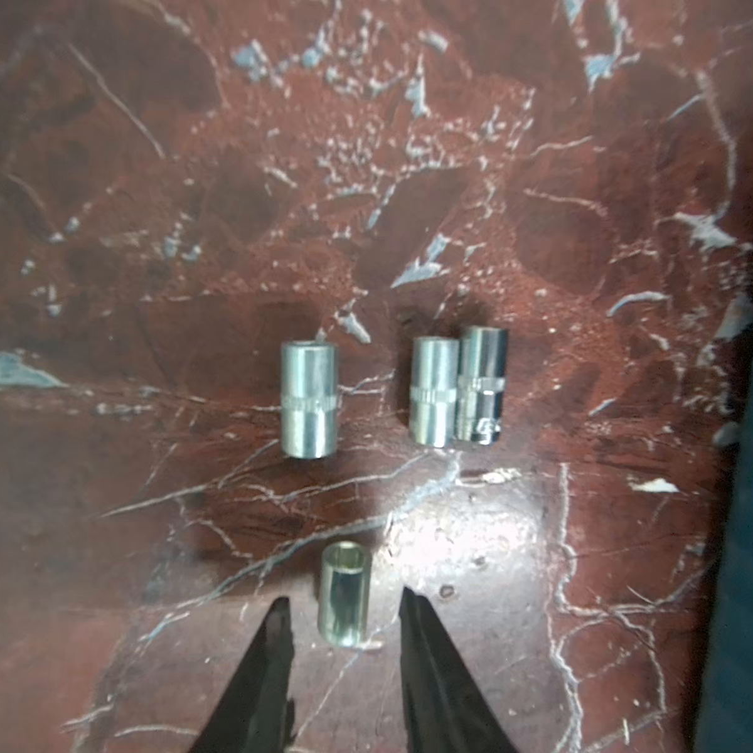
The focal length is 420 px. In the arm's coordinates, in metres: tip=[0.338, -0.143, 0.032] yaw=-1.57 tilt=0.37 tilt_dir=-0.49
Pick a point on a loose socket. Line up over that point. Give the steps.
Loose socket: pixel (344, 603)
Going straight down, the gripper lands at: (344, 596)
Offset right in the image ≈ -0.001 m
Offset up in the image ≈ -0.002 m
Image right, in the arm's axes = (cos(yaw), sin(yaw)) = (cos(-1.57), sin(-1.57)) = (0.001, -1.000)
Image up, in the arm's axes = (-sin(yaw), cos(yaw)) = (1.000, 0.001)
Move = offset right × image right + offset up × image up = -0.001 × (0.001, -1.000) + (-0.002) × (1.000, 0.001) = (-0.002, 0.001) m
New position = tip + move = (0.338, -0.143) + (-0.002, 0.001) = (0.336, -0.142) m
Length of the move = √((-0.002)² + 0.001²) = 0.002 m
Lined up before moving (within 0.02 m)? 0.002 < 0.02, so yes
